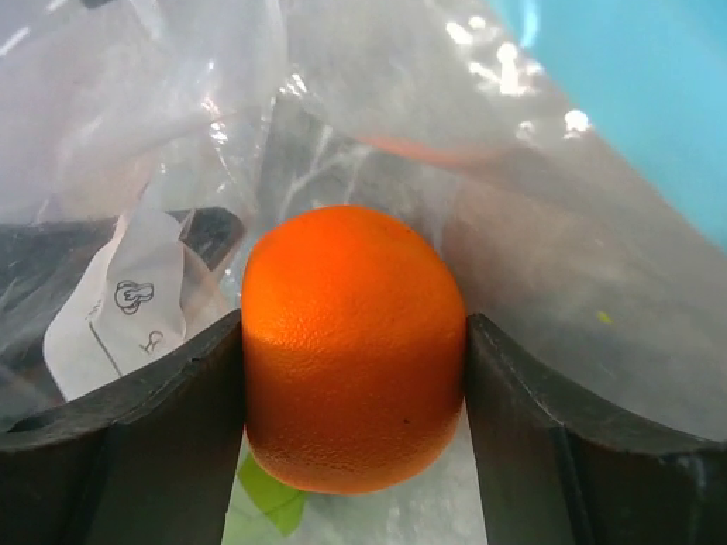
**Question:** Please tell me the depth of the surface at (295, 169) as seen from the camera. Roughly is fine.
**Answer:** Close to 21 cm.

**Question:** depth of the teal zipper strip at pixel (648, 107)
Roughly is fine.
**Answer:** The teal zipper strip at pixel (648, 107) sits about 11 cm away.

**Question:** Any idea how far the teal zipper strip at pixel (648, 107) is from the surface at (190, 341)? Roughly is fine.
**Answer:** Approximately 11 cm.

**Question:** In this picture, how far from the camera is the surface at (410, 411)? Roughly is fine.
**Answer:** About 12 cm.

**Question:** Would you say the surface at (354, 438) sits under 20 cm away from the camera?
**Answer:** Yes.

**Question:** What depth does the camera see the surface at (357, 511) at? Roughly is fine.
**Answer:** I'd say 23 cm.

